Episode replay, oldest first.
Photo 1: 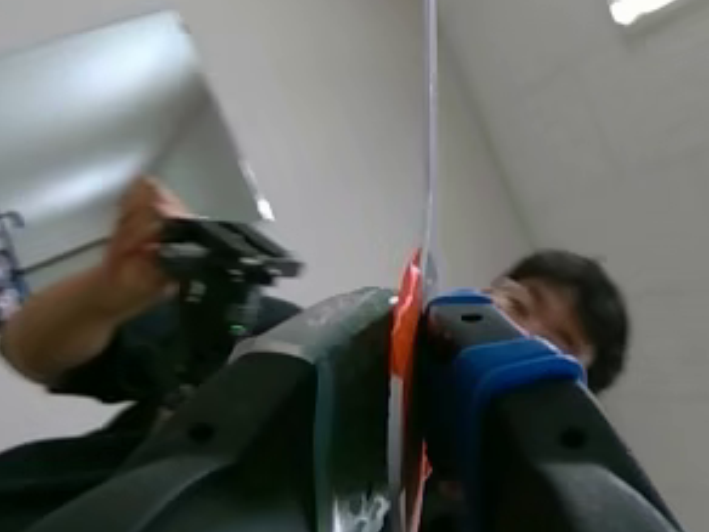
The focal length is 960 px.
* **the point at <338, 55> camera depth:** 248 cm
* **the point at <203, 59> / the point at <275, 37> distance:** 19 cm
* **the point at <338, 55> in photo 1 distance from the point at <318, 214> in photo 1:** 41 cm
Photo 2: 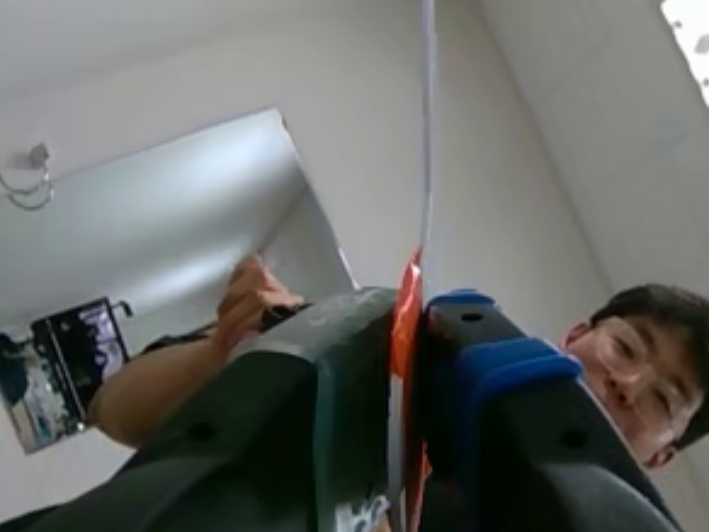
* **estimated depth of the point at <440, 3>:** 251 cm
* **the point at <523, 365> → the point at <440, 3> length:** 252 cm
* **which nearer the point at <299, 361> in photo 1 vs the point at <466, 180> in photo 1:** The point at <299, 361> in photo 1
